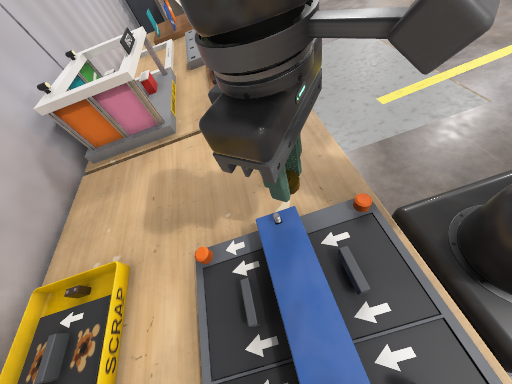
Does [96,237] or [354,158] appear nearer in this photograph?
[96,237]

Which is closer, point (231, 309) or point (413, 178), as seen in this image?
point (231, 309)

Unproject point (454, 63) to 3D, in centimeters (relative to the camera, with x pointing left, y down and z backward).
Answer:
(-158.5, -102.6, -162.6)

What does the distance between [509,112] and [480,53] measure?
28.62 inches

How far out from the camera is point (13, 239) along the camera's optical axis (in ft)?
1.233

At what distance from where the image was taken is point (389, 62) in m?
1.833

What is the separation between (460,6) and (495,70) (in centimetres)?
234.7

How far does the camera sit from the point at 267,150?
0.385 ft

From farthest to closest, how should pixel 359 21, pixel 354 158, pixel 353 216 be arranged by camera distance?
pixel 354 158 → pixel 353 216 → pixel 359 21

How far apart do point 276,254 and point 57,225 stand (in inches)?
20.21

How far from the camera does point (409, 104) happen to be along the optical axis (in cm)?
150.2

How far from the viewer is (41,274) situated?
39.7 centimetres

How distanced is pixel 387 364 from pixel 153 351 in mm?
283

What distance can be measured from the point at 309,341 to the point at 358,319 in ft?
0.234

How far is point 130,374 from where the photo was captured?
26.8cm

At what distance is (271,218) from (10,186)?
1.700ft

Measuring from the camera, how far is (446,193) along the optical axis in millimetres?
388

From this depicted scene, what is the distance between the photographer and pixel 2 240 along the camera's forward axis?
0.361 metres

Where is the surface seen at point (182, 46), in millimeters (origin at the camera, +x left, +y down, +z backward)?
(335, -664, -929)

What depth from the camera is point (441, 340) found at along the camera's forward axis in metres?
0.203

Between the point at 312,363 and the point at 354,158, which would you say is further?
the point at 354,158

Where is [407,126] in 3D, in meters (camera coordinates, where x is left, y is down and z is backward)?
(-1.039, -0.449, -1.397)

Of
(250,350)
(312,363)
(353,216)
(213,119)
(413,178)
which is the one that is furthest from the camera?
(413,178)
